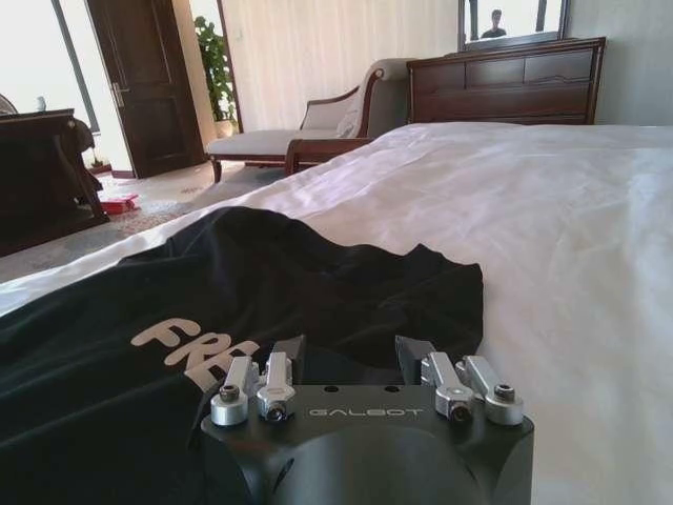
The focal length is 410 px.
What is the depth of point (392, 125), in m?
3.163
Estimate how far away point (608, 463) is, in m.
0.222
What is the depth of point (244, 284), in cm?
39.8
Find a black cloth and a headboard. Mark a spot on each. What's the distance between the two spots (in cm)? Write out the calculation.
Black cloth: at (99, 405), depth ≈ 27.1 cm
Headboard: at (545, 83), depth ≈ 243.5 cm
Offset across the image ≈ 181.7 cm
Depth offset = 243.5 − 27.1 = 216.4 cm
Total distance = √(offset across the image² + depth offset²) = √(181.7² + 216.4²) = 282.6 cm
